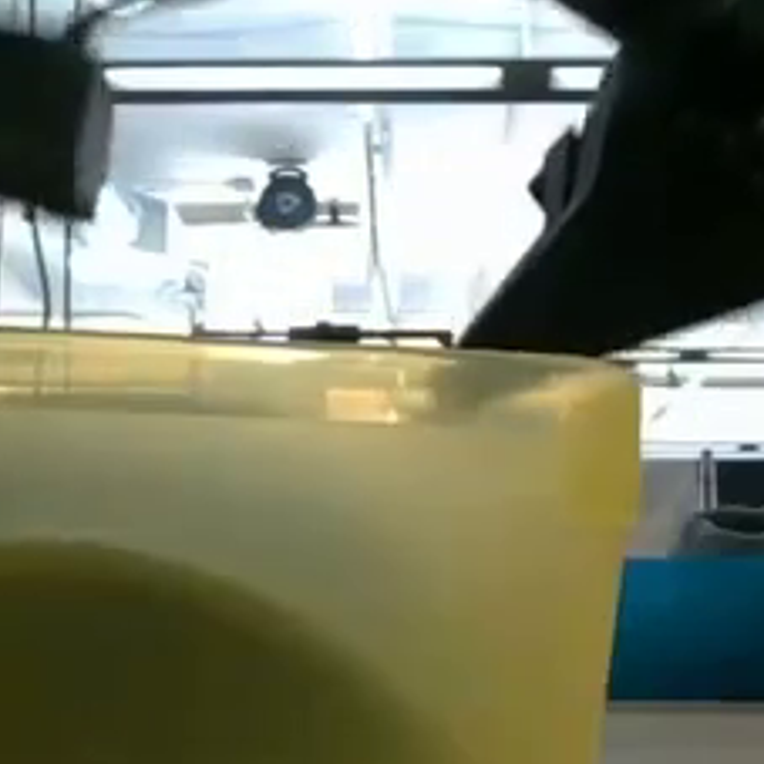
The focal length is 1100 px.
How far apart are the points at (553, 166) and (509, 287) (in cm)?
4.9
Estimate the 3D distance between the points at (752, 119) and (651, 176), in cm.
2.4
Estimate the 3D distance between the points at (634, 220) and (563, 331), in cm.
3.0
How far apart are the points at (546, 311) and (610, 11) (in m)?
0.085
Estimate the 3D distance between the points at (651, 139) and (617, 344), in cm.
4.6
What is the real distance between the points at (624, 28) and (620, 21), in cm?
0.3
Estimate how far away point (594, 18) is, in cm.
28.6
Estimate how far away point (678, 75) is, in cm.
26.9
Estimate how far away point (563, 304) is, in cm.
25.5
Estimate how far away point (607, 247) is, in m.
0.256
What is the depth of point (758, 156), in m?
0.232
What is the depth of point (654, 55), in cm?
28.6
